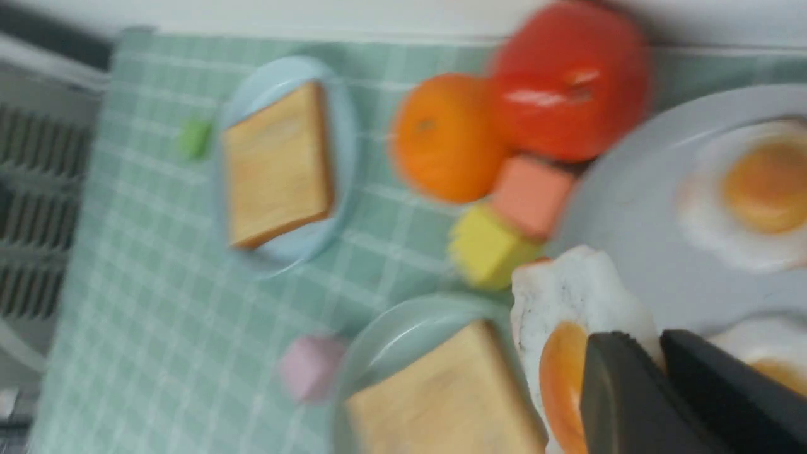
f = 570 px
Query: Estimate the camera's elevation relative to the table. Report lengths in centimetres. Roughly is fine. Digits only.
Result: 30
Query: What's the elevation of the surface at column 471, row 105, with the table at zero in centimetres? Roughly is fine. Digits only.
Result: 5
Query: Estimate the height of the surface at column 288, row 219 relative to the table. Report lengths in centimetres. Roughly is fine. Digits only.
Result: 2
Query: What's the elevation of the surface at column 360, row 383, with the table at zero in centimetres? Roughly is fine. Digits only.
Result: 2
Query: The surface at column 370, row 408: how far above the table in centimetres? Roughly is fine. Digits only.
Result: 2
